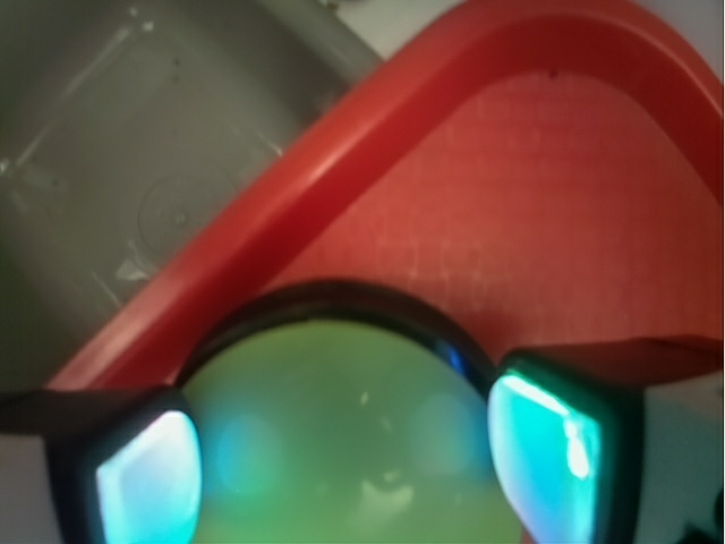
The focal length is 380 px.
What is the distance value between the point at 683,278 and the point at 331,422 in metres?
0.103

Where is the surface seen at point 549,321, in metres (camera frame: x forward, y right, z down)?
(0.098, 0.055, 0.012)

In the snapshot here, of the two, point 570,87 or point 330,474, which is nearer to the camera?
point 330,474

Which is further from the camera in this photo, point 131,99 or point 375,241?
point 131,99

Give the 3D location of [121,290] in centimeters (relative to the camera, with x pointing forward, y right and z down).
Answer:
(16.2, -9.9, 0.6)

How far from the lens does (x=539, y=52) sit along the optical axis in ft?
0.306

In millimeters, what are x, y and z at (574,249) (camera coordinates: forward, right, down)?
(98, 62, -7)

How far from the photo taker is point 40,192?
0.544 ft

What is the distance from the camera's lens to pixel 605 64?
0.093 m

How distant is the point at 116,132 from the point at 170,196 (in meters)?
0.042

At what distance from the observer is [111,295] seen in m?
0.162

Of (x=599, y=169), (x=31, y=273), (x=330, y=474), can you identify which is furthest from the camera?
(x=31, y=273)

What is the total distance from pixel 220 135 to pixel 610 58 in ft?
0.470

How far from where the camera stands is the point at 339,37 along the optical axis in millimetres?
106

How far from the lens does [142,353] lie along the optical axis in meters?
0.090

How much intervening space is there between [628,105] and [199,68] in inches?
6.41

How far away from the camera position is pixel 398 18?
0.342 feet

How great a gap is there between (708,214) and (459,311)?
0.255ft

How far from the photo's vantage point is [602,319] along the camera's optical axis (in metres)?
0.097

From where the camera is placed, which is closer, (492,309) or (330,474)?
(330,474)

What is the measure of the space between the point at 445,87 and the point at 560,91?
34mm

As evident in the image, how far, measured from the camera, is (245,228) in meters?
0.089

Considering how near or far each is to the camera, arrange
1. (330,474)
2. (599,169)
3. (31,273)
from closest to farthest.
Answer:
(330,474)
(599,169)
(31,273)
